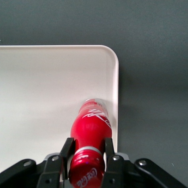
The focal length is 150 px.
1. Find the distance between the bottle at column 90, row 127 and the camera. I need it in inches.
Approximately 6.4 inches.
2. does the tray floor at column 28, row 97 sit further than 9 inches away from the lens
Yes.
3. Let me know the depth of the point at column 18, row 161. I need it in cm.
Approximately 31.1 centimetres.
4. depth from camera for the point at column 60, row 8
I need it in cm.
Approximately 27.6 centimetres.
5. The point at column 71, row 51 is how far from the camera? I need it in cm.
Approximately 28.5 centimetres.
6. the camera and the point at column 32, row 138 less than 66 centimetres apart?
Yes.
